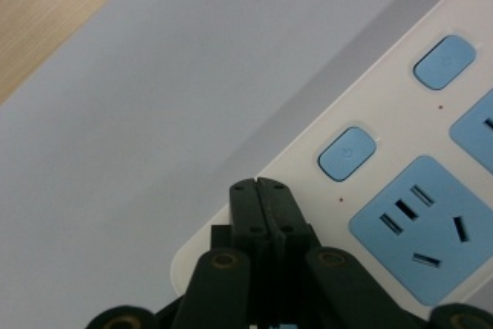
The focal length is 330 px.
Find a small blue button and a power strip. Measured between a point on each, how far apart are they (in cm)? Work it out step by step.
Small blue button: pixel (449, 57), depth ≈ 10.5 cm
Power strip: pixel (415, 172), depth ≈ 10.3 cm
Offset across the image ≈ 3.9 cm
Depth offset = 10.5 - 10.3 = 0.2 cm
Total distance = sqrt(offset across the image^2 + depth offset^2) = sqrt(3.9^2 + 0.2^2) = 3.9 cm
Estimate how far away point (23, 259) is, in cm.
16.0
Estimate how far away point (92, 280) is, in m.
0.152
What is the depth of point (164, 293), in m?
0.145
